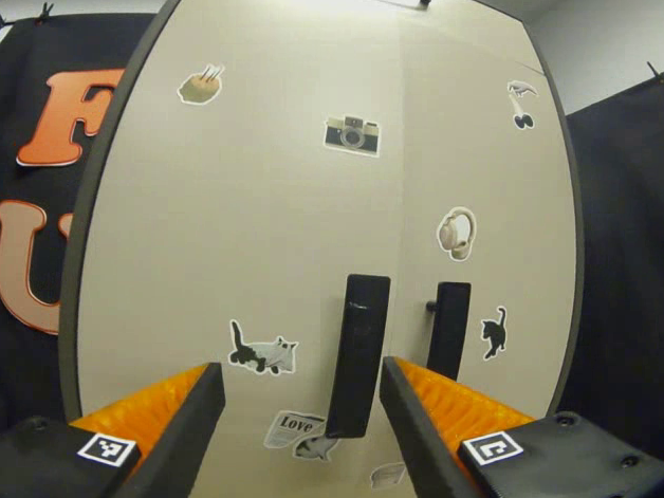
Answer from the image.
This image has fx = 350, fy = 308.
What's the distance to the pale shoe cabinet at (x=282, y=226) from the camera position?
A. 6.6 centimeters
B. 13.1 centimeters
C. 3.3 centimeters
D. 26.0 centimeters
D.

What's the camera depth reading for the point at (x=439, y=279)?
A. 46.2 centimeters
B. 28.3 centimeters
B.

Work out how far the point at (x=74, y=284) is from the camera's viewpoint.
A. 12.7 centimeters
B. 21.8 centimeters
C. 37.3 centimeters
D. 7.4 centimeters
B.

